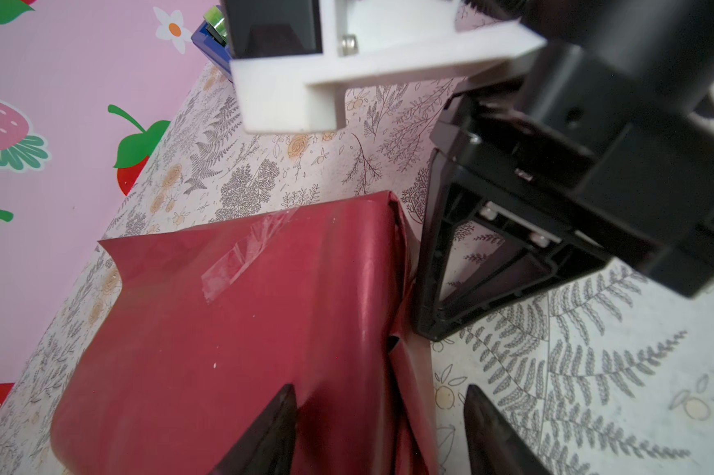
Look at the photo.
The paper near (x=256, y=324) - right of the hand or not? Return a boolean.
False
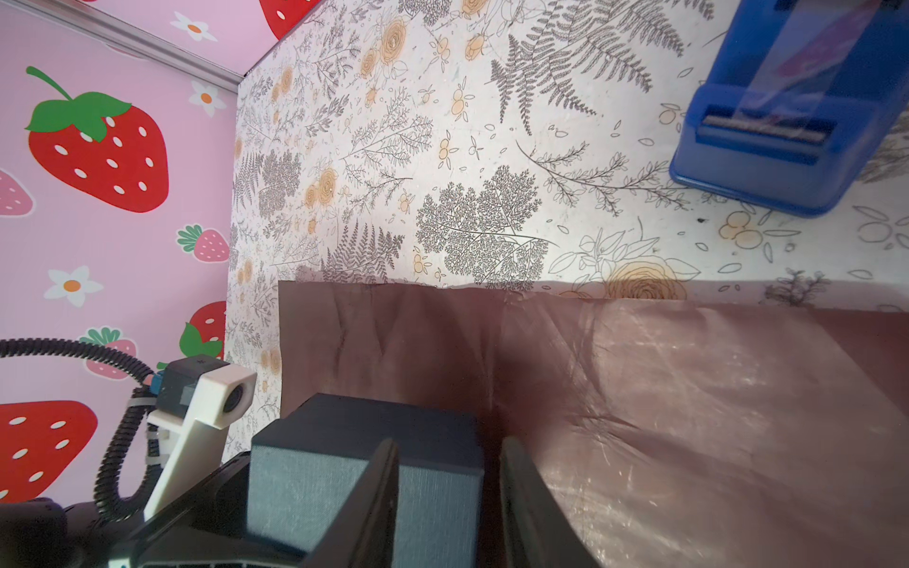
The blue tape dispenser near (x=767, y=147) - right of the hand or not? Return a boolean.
True
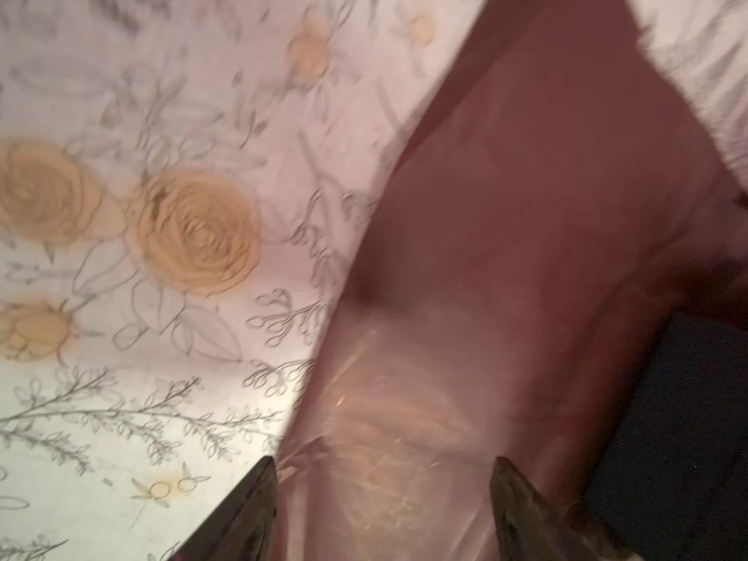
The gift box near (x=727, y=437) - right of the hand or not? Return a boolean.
True
